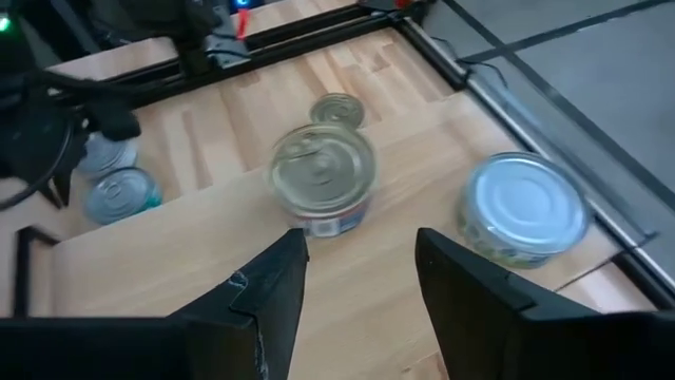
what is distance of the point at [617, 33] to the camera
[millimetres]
The depth is 1959 millimetres.

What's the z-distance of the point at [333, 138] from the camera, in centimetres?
Maybe 27.3 centimetres.

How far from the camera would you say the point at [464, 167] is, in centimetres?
Roughly 30.4 centimetres from the viewpoint.

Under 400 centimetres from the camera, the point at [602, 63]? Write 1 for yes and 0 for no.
1

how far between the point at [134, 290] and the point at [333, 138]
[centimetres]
It's about 19.0 centimetres.

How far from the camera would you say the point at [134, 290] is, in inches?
Estimated at 10.0 inches.

